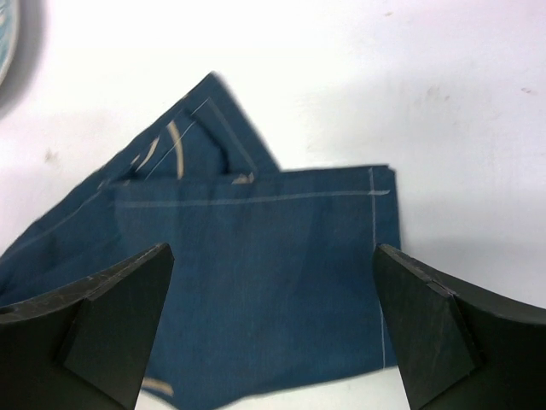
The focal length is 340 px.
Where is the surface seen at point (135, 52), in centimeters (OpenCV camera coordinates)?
(-13.1, -14.7, 32.4)

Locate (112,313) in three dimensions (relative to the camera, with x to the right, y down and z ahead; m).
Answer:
(-0.046, 0.032, 0.096)

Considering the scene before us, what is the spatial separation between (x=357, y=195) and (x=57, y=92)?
1.050 ft

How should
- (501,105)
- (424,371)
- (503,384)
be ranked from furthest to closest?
1. (501,105)
2. (424,371)
3. (503,384)

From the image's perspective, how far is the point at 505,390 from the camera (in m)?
0.065

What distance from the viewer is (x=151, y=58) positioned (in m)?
0.320

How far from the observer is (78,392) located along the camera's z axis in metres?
0.080

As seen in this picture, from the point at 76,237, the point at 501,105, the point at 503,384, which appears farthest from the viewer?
the point at 76,237

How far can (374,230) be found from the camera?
0.267m

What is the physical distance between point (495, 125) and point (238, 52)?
0.713 feet

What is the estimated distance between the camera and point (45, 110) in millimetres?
349

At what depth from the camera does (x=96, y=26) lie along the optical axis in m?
0.336

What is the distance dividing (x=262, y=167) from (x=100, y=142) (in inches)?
6.70

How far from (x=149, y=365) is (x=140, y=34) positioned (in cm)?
30.7

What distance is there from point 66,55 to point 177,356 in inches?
12.51

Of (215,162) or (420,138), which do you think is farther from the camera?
(215,162)

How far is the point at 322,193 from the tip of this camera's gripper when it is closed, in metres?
0.138

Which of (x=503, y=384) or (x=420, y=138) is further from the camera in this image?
(x=420, y=138)

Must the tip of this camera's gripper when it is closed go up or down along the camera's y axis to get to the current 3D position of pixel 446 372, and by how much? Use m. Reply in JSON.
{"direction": "down", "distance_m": 0.022}

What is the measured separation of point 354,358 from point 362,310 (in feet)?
0.131

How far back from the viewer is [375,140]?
270mm

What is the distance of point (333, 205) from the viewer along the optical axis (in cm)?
27.4

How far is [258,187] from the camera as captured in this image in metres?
0.279

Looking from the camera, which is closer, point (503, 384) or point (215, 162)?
point (503, 384)

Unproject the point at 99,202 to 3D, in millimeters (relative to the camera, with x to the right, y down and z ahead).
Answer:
(-168, -1, 329)

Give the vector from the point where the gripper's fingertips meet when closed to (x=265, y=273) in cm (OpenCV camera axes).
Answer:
(-0.3, 3.6, 12.7)

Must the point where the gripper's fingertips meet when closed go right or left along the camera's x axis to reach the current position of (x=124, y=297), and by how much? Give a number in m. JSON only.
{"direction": "left", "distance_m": 0.045}
